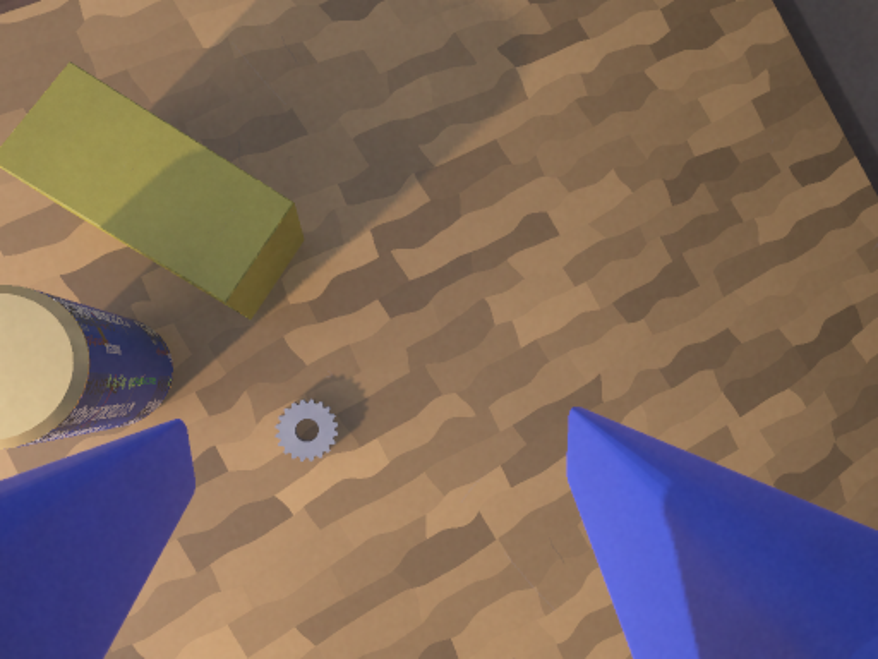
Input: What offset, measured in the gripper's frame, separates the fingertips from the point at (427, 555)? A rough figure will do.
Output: 0.01 m to the right, then 0.19 m down, then 0.21 m forward
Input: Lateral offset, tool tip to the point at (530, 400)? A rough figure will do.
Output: 0.08 m to the right
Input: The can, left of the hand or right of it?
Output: left
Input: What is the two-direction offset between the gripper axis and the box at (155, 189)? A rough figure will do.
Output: 0.13 m to the left, then 0.04 m up
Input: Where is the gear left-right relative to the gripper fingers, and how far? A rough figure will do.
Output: 0.07 m to the left
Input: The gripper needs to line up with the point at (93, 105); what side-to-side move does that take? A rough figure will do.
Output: 0.16 m to the left
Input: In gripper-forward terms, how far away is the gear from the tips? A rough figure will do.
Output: roughly 0.21 m
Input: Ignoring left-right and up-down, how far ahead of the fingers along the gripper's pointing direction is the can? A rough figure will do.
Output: roughly 0.12 m
